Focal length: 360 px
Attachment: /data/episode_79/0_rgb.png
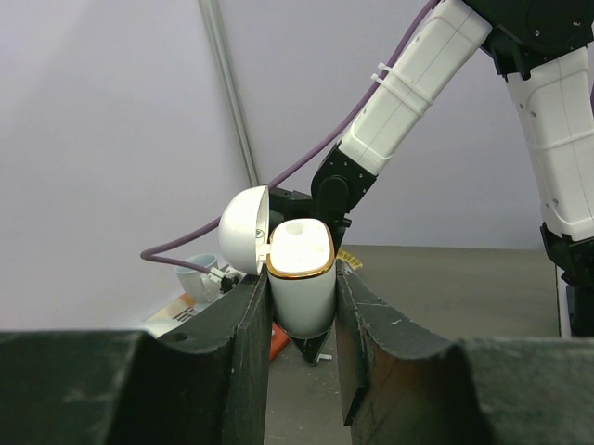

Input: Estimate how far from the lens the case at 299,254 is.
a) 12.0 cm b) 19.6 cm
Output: a
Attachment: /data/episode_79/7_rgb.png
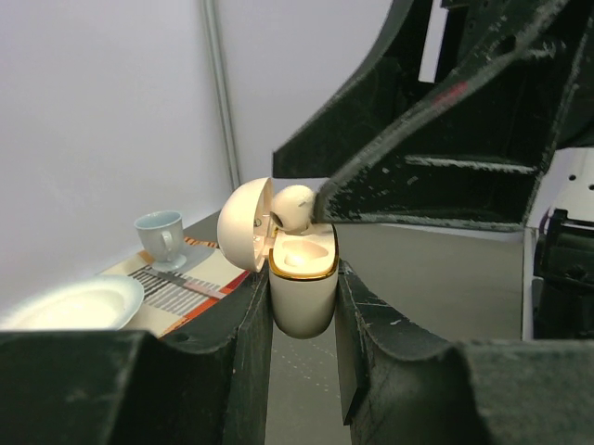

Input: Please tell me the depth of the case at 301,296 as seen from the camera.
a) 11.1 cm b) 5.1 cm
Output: a
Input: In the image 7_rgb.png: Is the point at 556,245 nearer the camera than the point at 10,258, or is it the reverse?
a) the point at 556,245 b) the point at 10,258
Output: a
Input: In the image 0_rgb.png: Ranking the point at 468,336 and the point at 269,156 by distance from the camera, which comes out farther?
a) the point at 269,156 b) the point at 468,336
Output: a
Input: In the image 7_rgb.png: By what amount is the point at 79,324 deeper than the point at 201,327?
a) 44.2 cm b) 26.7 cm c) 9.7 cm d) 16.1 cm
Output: a
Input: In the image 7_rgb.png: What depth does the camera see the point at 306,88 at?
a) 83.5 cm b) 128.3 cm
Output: a
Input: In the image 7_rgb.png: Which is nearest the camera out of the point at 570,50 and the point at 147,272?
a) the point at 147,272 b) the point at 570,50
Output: b
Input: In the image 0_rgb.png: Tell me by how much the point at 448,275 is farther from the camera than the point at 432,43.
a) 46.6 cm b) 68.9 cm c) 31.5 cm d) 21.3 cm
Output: c
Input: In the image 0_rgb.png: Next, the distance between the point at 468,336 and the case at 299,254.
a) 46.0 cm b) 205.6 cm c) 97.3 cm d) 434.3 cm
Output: a
